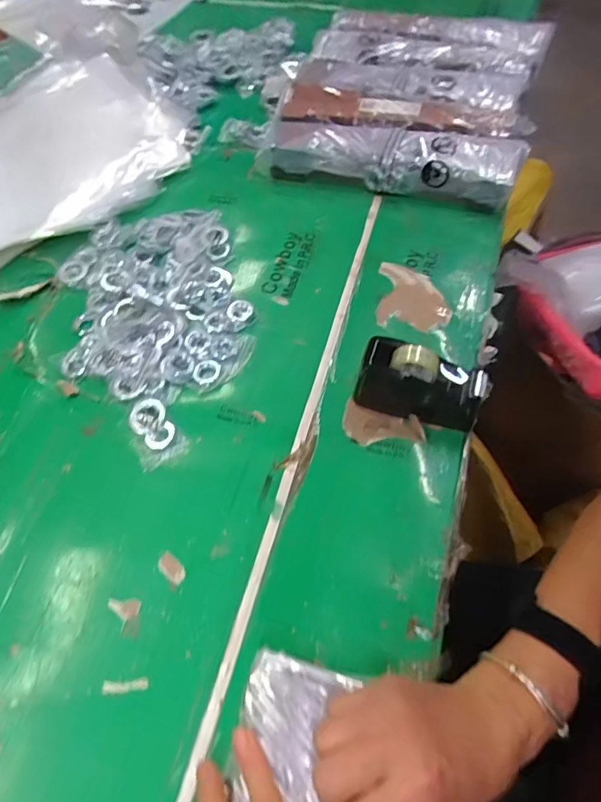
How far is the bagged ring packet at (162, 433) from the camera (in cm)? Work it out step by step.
Edge pixels: (142, 398), (170, 461)
Actual size: about 6.8 cm
Size in the image = sqrt((170 - 142)^2 + (461 - 398)^2) = 69 px
Focal length: about 510 px
Depth = focal length * actual size / size in the image = 510 * 6.8 / 69 = 50.3 cm
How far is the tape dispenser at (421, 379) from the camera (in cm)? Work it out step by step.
Edge pixels: (360, 368), (486, 399)
Actual size: about 12.3 cm
Size in the image = sqrt((486 - 360)^2 + (399 - 368)^2) = 130 px
Depth = focal length * actual size / size in the image = 510 * 12.3 / 130 = 48.3 cm
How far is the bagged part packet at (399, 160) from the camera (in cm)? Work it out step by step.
Edge pixels: (270, 150), (518, 175)
Actual size: about 32.4 cm
Size in the image = sqrt((518 - 270)^2 + (175 - 150)^2) = 249 px
Depth = focal length * actual size / size in the image = 510 * 32.4 / 249 = 66.4 cm
